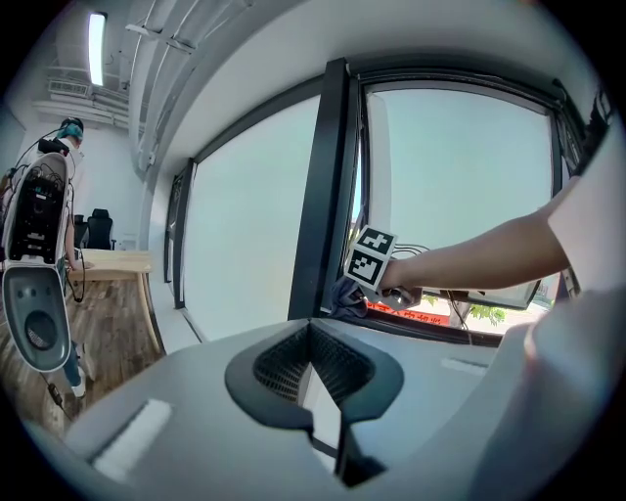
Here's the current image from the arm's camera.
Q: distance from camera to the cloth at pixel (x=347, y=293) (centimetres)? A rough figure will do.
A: 31 cm
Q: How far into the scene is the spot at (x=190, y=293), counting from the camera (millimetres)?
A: 1251 mm
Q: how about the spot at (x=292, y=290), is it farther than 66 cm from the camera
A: no
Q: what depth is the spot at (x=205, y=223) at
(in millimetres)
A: 1023 mm
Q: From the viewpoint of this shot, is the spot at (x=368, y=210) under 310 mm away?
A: no
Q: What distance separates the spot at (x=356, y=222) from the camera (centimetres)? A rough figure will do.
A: 48 cm
